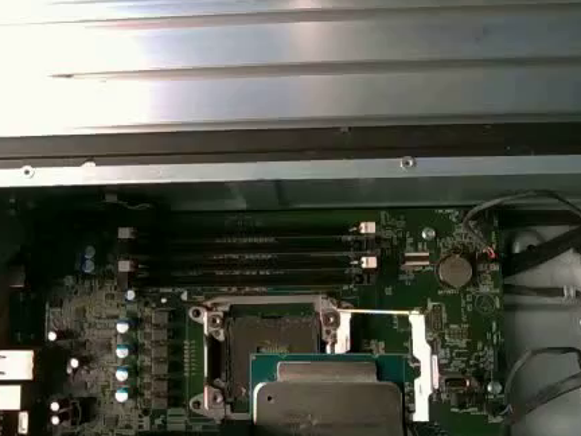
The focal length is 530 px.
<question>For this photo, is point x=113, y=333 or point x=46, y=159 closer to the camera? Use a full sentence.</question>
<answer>Point x=113, y=333 and point x=46, y=159 differ in depth, and the closer of them is point x=46, y=159.</answer>
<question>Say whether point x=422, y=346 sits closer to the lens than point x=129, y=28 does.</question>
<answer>Yes</answer>
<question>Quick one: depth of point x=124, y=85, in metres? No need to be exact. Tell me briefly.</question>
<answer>The camera depth at point x=124, y=85 is 0.37 m.</answer>
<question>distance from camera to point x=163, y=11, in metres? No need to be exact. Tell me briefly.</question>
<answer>The camera is separated from point x=163, y=11 by 0.38 m.</answer>
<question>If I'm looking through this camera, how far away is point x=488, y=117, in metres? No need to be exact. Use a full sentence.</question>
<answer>In this image, the depth of point x=488, y=117 is roughly 0.36 m.</answer>
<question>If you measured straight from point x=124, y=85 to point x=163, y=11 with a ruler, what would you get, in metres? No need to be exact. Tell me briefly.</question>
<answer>From point x=124, y=85 to point x=163, y=11 it is 0.06 m.</answer>
